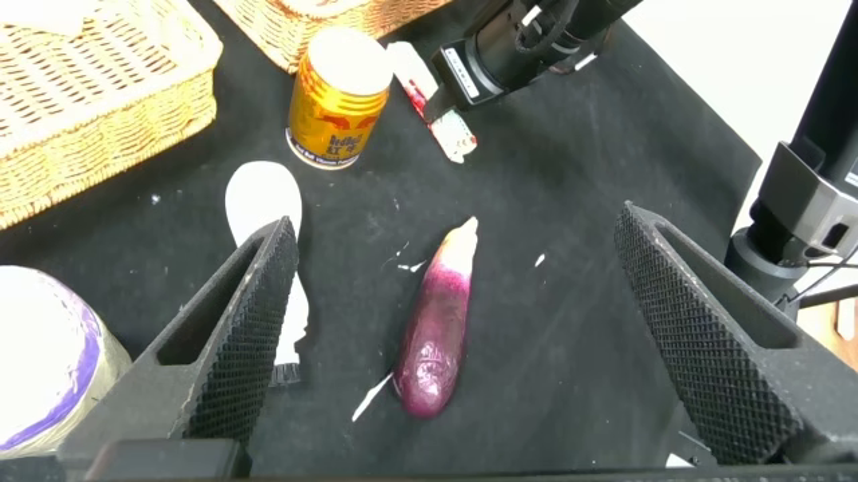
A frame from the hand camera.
the eggplant at (440,328) distance from lens: 11 in.
